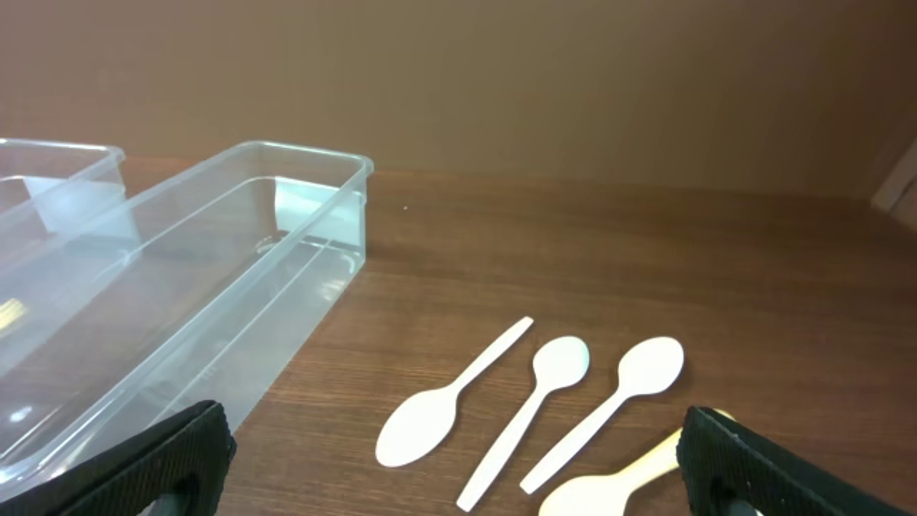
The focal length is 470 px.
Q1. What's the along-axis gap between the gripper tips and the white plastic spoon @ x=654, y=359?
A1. About 209 millimetres.

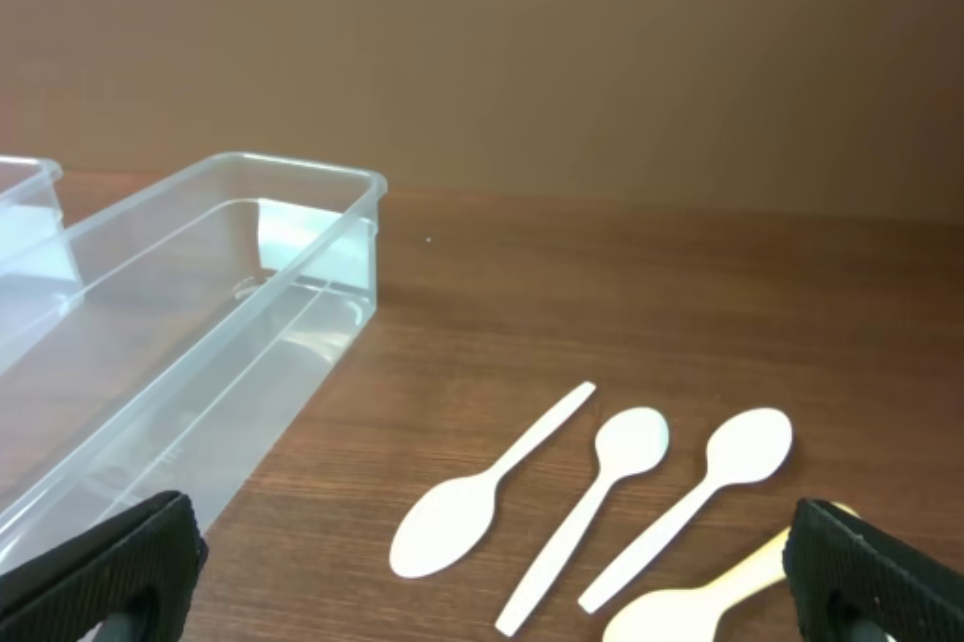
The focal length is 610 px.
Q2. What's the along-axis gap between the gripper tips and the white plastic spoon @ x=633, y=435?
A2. About 218 millimetres.

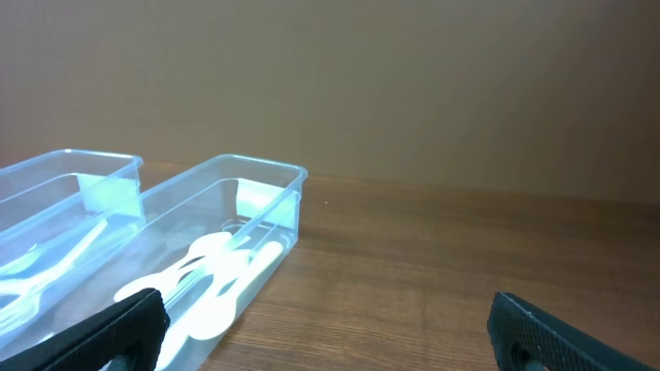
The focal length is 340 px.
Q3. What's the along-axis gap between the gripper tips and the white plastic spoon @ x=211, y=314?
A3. About 140 millimetres.

